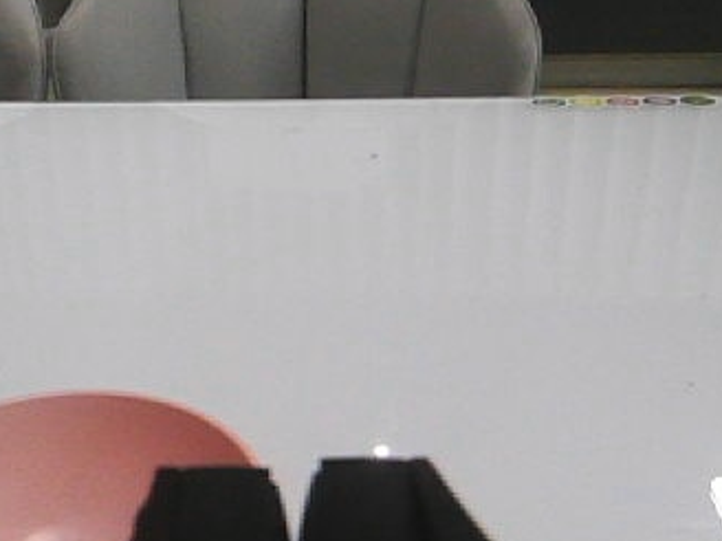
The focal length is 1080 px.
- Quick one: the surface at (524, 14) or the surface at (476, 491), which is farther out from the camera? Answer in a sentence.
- When the surface at (476, 491) and the surface at (524, 14) are compared by camera distance, the farther is the surface at (524, 14).
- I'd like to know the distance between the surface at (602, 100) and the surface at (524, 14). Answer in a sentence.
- Measured in 3D, the distance from the surface at (602, 100) to the surface at (524, 14) is 19.5 cm.
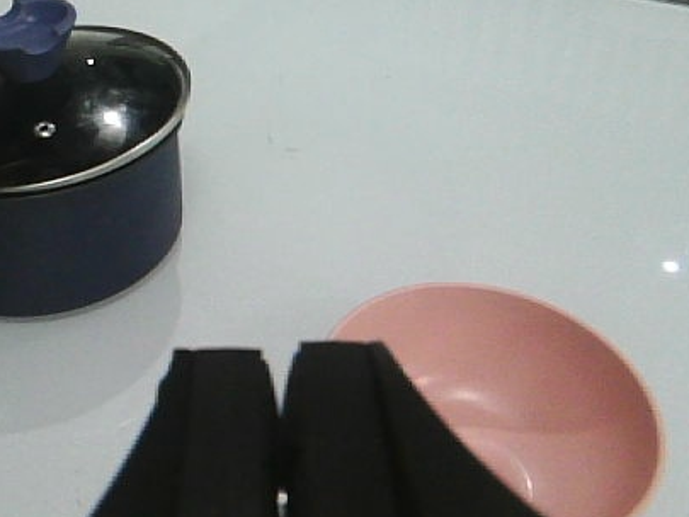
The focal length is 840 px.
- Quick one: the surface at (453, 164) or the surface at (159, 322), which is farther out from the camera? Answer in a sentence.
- When the surface at (159, 322) and the surface at (453, 164) are compared by camera distance, the farther is the surface at (453, 164).
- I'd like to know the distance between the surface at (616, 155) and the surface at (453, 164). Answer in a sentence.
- Measured in 3D, the distance from the surface at (616, 155) to the surface at (453, 164) is 11.6 cm.
